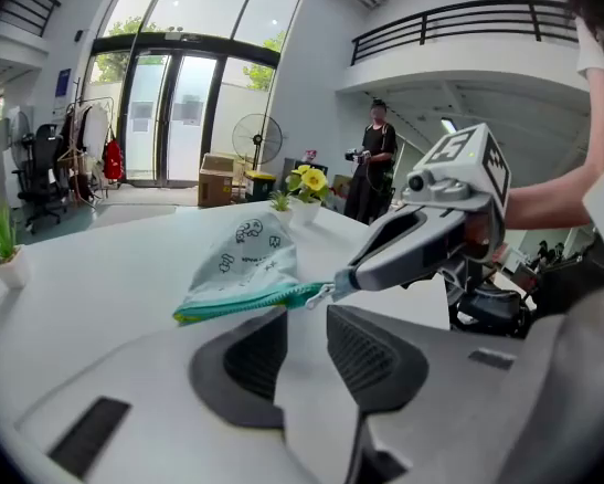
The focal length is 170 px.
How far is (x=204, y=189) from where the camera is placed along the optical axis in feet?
6.81

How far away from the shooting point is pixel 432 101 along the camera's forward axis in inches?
72.29

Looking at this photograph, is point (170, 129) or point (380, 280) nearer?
point (380, 280)

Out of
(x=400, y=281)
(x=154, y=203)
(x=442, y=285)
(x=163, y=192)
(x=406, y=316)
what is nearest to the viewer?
(x=400, y=281)

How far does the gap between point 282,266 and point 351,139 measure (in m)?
3.72

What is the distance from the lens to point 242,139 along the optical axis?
2304 mm

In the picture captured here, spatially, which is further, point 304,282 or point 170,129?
point 170,129

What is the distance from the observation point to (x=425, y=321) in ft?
0.72

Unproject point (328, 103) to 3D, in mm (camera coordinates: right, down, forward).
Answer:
(483, -2573, 2462)

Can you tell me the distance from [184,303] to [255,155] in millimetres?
2851

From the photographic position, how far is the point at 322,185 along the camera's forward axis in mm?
378

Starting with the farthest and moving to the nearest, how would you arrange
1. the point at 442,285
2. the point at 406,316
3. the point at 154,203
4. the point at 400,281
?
the point at 154,203, the point at 442,285, the point at 406,316, the point at 400,281

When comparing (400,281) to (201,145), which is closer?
(400,281)

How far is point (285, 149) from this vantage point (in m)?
2.65

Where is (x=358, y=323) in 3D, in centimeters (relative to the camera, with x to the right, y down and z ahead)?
(2.6, 3.9, 7.3)

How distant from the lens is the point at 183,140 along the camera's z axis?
2.17m

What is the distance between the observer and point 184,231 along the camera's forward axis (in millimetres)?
302

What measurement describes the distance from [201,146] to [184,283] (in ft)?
10.18

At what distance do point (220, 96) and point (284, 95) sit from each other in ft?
3.61

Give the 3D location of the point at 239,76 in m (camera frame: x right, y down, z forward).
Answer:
(-1.111, -2.777, 1.948)

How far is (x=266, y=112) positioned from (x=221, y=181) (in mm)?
1491

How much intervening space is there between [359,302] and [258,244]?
173mm

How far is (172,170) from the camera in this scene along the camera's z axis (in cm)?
233.7
